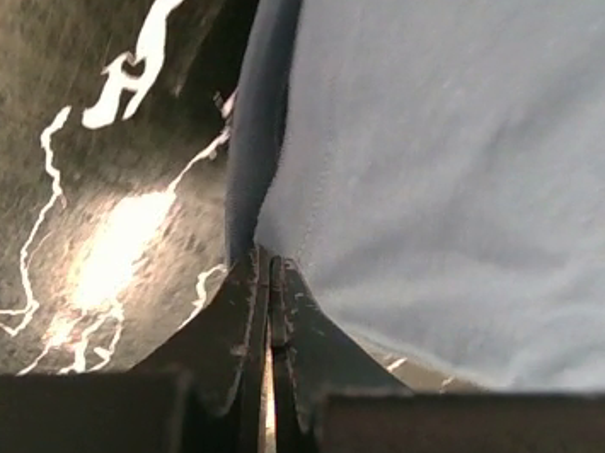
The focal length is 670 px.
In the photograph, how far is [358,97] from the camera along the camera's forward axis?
20.7 cm

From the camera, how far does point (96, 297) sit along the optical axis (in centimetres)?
20.9

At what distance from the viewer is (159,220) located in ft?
0.68

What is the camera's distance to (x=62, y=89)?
18.3cm

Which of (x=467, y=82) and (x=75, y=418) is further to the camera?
(x=467, y=82)

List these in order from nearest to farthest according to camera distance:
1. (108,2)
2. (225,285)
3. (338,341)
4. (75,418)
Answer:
1. (75,418)
2. (338,341)
3. (225,285)
4. (108,2)

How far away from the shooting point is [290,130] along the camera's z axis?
204mm

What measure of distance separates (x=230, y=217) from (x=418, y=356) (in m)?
0.09

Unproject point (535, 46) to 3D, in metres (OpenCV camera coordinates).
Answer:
(0.077, -0.060, 0.218)

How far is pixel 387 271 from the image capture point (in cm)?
23.2

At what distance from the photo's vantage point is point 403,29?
0.20 metres

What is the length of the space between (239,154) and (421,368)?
0.11 meters

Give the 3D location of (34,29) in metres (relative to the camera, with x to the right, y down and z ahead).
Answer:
(-0.073, -0.054, 0.175)

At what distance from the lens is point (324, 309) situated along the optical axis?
0.23 m

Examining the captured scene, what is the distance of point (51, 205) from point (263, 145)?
0.07 meters

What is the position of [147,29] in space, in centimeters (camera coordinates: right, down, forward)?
(-4.4, -5.6, 18.3)

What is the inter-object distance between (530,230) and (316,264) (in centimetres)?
8.3

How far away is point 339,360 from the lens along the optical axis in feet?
0.29

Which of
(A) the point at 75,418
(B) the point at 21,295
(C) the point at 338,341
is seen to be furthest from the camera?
(B) the point at 21,295

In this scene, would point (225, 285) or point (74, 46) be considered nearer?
point (225, 285)

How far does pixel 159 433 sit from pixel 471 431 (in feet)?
0.06

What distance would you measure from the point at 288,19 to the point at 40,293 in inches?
4.44

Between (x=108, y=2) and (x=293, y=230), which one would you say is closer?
(x=108, y=2)
